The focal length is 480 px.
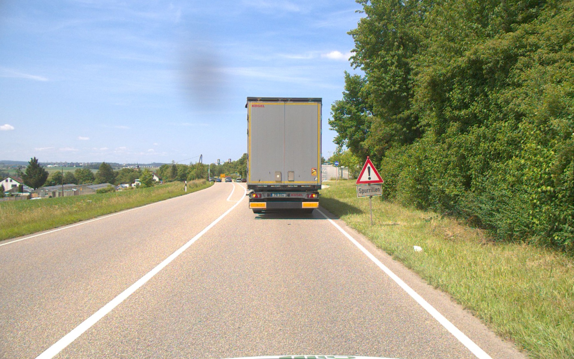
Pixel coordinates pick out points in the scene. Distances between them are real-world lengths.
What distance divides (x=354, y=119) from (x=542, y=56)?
33925mm

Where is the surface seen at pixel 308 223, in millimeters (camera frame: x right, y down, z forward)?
(520, 1371, 14724)

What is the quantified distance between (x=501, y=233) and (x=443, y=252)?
12.8 ft

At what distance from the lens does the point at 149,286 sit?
659 centimetres

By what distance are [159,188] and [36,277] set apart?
34.6 metres

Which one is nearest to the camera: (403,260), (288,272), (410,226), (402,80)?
(288,272)

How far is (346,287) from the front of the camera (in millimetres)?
6460

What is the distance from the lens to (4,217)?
1692 centimetres

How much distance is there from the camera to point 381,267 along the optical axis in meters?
8.04

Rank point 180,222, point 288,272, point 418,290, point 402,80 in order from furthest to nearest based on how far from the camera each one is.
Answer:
point 402,80, point 180,222, point 288,272, point 418,290

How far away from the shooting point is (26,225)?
14.9 meters

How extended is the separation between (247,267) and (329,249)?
2452 mm

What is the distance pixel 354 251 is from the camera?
31.6 feet

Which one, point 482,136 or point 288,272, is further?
point 482,136

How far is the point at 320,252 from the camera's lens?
9.34 meters

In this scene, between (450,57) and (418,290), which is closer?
(418,290)

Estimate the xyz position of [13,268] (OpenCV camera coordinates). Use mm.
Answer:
(-4756, 1498, 8246)

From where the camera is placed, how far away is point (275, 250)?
9738 mm

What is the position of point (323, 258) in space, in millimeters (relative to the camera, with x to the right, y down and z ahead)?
(565, 1407, 8704)

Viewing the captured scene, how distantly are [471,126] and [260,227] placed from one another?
6.39 m

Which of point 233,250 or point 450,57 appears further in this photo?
point 450,57

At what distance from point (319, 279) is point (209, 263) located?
2237mm

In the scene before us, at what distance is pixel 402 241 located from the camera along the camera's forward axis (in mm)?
10144
